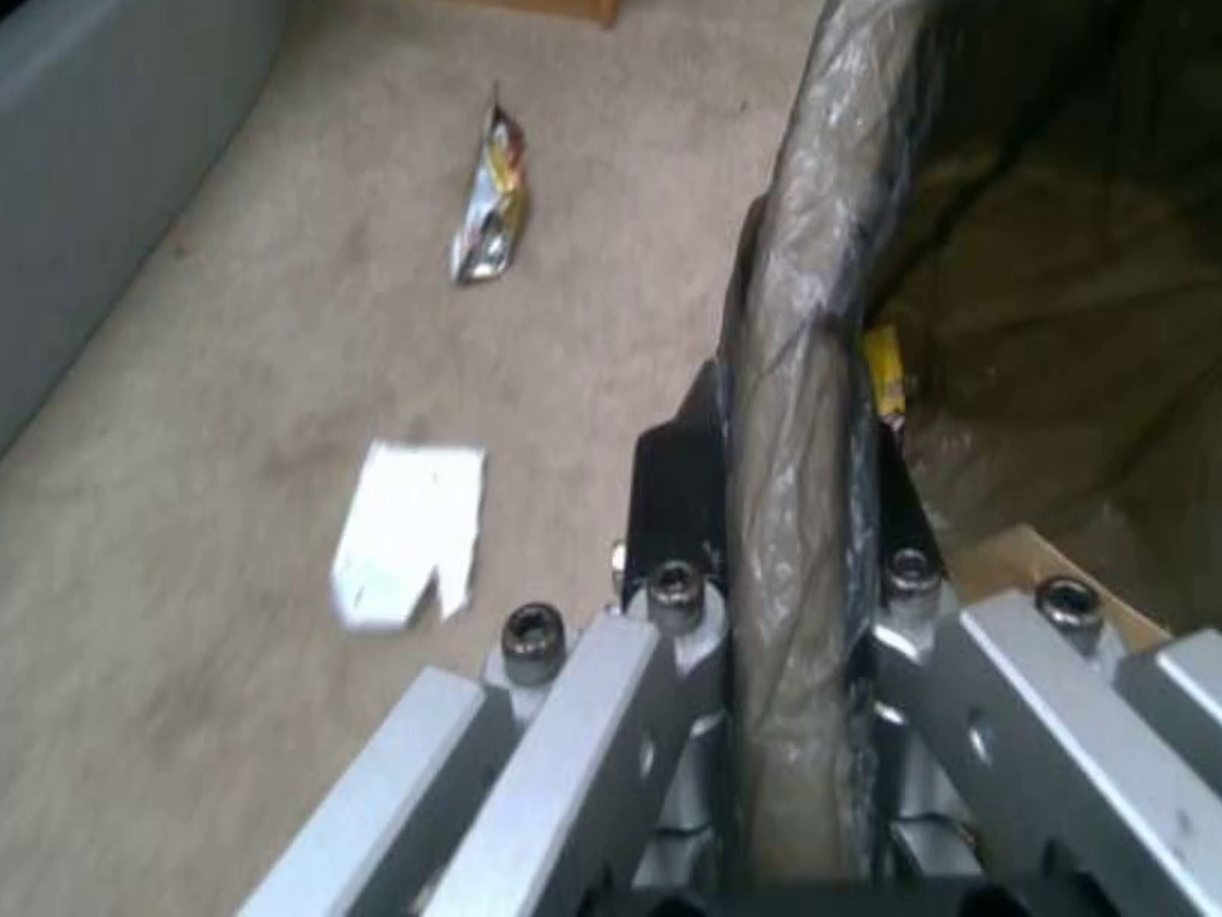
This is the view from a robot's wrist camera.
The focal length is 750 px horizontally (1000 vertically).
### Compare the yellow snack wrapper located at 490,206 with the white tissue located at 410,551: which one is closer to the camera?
the white tissue

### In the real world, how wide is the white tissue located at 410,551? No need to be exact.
104mm

